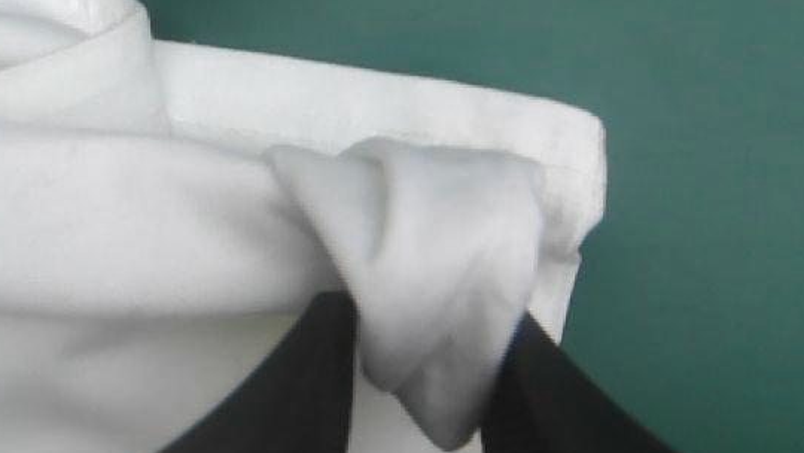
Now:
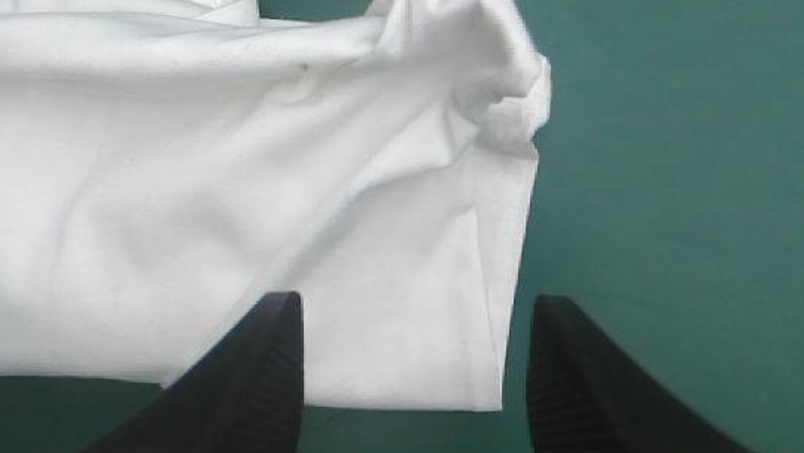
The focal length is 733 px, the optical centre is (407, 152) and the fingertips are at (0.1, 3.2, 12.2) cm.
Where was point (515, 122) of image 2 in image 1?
[555, 227]
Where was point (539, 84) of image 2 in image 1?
[590, 163]
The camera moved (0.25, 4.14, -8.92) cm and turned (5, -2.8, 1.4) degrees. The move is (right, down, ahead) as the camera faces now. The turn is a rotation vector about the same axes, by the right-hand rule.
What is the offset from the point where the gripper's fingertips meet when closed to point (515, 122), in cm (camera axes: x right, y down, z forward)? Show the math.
Same point in image 1: (555, 227)
Lens distortion: small
With the camera's turn undone = (555, 227) rotated by (-5, 2.8, -1.4) degrees = (597, 289)
Disparity in y = 289 - 122 = 167 px
Pixels from centre = 289 - 152 = 137 px
Depth = (focal length * move down - pixels from centre * move ahead) / disparity = (733 * 4.14 - 137 * (-8.92)) / 167 = (3034.62 - (-1222.04)) / 167 = 4256.66 / 167 = 25.5 cm
Right of the camera = (x - centre x) * depth / focal length = (515 - 407) * 25.5 / 733 = 3.8 cm
Down from the camera = (y - centre y) * depth / focal length = (122 - 152) * 25.5 / 733 = -1.0 cm
Offset = (right, down, depth) - fingertips = (3.8, -1.0, 25.5) - (0.1, 3.2, 12.2) = (3.7, -4.2, 13.3) cm
Between the fingers? no
